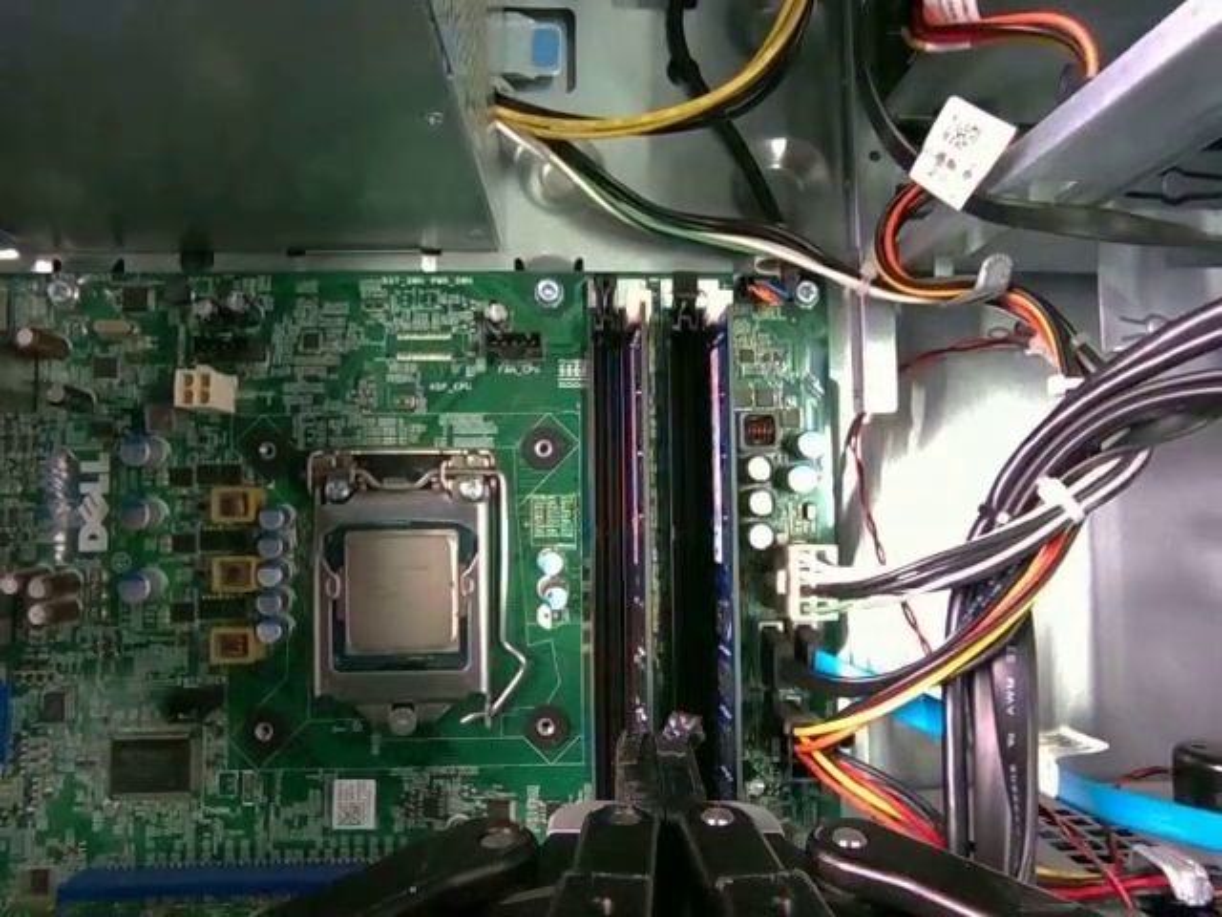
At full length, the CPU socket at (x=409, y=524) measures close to 7.3 centimeters.
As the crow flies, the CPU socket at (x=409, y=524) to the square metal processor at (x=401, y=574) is 1.3 centimeters.
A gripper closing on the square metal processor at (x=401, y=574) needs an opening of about 3.0 centimeters.
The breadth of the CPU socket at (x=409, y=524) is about 4.8 centimeters.
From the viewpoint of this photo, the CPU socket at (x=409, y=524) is 20.1 centimeters away.
